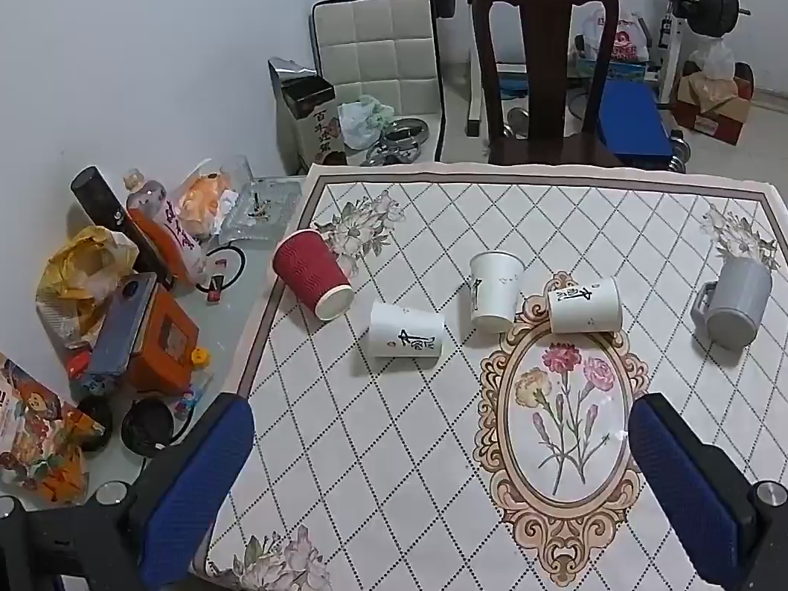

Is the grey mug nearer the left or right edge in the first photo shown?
Right.

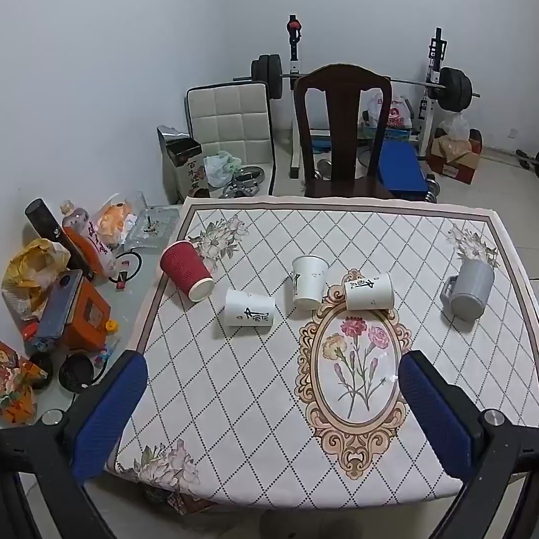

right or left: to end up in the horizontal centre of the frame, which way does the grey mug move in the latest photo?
Left.

